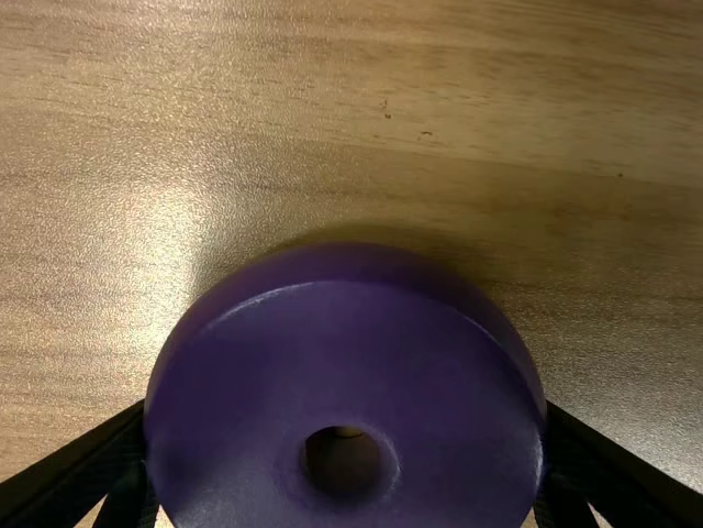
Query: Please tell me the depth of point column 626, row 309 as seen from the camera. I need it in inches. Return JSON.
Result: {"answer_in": 3.4}
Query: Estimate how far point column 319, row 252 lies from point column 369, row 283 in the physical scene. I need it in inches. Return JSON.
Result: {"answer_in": 0.5}
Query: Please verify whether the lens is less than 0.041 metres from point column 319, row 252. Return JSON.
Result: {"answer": false}
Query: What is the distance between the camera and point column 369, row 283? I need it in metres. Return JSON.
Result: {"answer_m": 0.067}
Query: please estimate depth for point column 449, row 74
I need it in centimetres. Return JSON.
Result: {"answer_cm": 7.5}
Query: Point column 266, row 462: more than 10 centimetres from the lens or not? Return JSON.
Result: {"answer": false}
